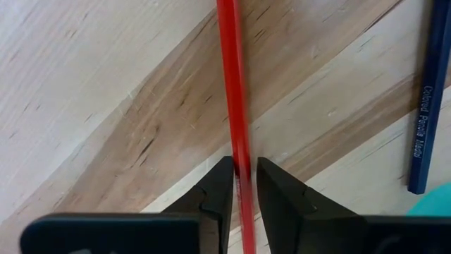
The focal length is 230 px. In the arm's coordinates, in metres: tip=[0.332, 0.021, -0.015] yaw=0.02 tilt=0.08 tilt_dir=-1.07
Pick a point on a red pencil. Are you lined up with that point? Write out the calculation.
Red pencil: pixel (234, 106)
Where the gripper would land: (248, 168)
Error right in the picture: about -0.007 m
Error up in the picture: about 0.032 m
Picture right, in the arm's axes = (cos(yaw), sin(yaw)) = (cos(0.02), sin(0.02)) = (1.000, 0.020)
Picture up, in the arm's axes = (-sin(yaw), cos(yaw)) = (-0.020, 1.000)
Move = error right * picture right + error up * picture up = -0.007 * (1.000, 0.020) + 0.032 * (-0.020, 1.000) = (-0.008, 0.032) m
Goal = tip + move = (0.332, 0.021) + (-0.008, 0.032) = (0.324, 0.053) m
Distance to move = sqrt((-0.008)^2 + 0.032^2) = 0.033 m
Lined up (within 0.02 m)? 0.033 >= 0.02, so no
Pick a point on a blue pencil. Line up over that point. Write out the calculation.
Blue pencil: pixel (425, 121)
Where the gripper would land: (248, 168)
Error right in the picture: about 0.076 m
Error up in the picture: about 0.024 m
Picture right, in the arm's axes = (cos(yaw), sin(yaw)) = (cos(0.02), sin(0.02)) = (1.000, 0.020)
Picture up, in the arm's axes = (-sin(yaw), cos(yaw)) = (-0.020, 1.000)
Move = error right * picture right + error up * picture up = 0.076 * (1.000, 0.020) + 0.024 * (-0.020, 1.000) = (0.076, 0.026) m
Goal = tip + move = (0.332, 0.021) + (0.076, 0.026) = (0.408, 0.047) m
Distance to move = sqrt(0.076^2 + 0.026^2) = 0.080 m
Lined up to begin with (within 0.02 m)? 0.080 >= 0.02, so no
